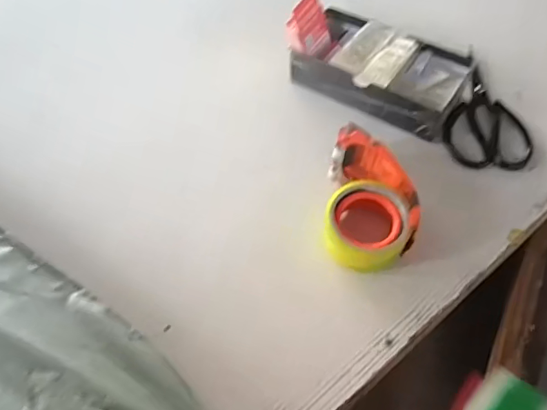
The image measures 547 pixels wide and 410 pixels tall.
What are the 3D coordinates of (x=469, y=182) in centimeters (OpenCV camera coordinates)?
(23.8, -2.7, 57.6)

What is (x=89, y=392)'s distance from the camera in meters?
0.391

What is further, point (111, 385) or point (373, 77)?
point (373, 77)

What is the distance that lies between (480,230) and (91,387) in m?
0.430

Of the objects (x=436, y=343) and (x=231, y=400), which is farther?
(x=436, y=343)

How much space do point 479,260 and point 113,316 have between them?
38.8 cm

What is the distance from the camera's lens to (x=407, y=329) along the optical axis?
485mm

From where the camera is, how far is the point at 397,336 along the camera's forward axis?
18.92 inches

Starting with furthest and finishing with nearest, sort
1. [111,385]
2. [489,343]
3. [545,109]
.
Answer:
[489,343]
[545,109]
[111,385]

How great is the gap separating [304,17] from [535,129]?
1.093ft

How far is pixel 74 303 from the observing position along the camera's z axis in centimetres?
47.3

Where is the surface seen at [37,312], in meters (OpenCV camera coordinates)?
(-0.222, 0.101, 0.446)

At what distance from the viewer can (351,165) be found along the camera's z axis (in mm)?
583

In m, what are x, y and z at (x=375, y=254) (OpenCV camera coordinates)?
(0.107, 0.052, 0.500)

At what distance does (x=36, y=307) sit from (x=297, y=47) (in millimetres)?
426

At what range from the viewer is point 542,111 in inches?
25.15

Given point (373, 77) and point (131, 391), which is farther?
point (373, 77)

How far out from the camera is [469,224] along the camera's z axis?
544 mm

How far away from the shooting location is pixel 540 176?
0.573m

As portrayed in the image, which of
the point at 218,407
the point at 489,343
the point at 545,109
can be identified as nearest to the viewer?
the point at 218,407

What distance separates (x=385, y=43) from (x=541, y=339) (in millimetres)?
609

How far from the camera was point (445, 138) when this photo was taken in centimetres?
61.3

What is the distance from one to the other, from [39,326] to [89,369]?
6.6 centimetres
